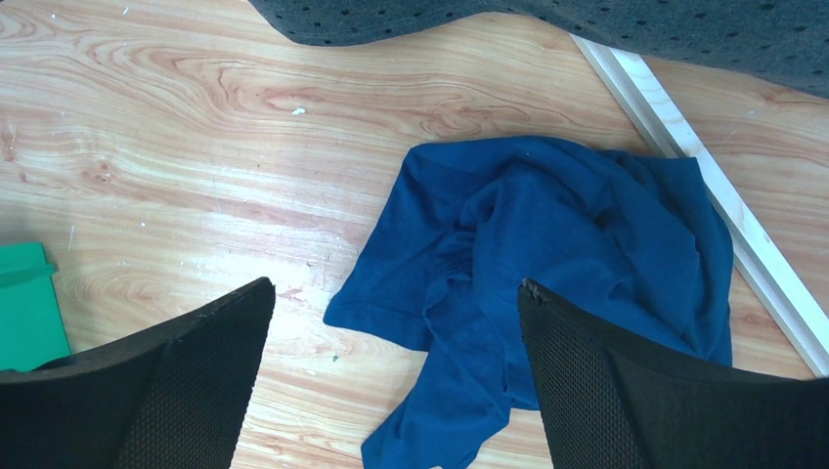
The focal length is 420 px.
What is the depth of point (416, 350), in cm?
32.1
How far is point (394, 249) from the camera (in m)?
0.32
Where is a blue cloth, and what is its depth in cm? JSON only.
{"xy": [510, 209], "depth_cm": 26.4}
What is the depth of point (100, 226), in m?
0.37
